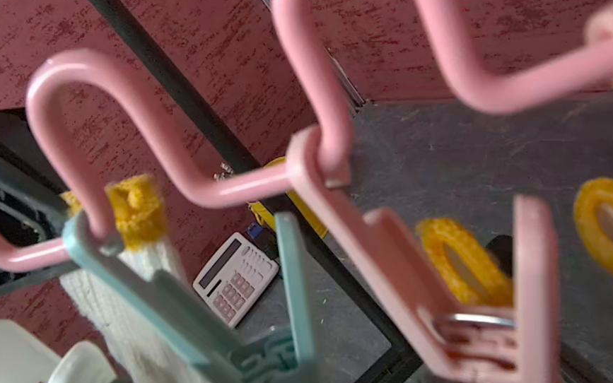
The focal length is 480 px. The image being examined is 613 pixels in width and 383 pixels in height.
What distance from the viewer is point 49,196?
0.147 m

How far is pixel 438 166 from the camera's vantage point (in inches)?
28.13

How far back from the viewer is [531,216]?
8.2cm

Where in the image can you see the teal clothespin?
[262,364]

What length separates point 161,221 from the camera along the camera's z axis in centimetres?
11.2

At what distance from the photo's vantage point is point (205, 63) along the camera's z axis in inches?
33.64

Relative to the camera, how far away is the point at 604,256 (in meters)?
0.111

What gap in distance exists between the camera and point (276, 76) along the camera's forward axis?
0.937 meters

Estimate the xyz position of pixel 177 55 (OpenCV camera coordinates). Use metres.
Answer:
(-0.235, -0.232, 0.823)

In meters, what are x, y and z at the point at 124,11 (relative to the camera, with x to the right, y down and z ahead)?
(-0.129, -0.119, 0.316)

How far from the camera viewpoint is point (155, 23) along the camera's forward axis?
0.793 metres

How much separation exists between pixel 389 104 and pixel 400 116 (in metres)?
0.056
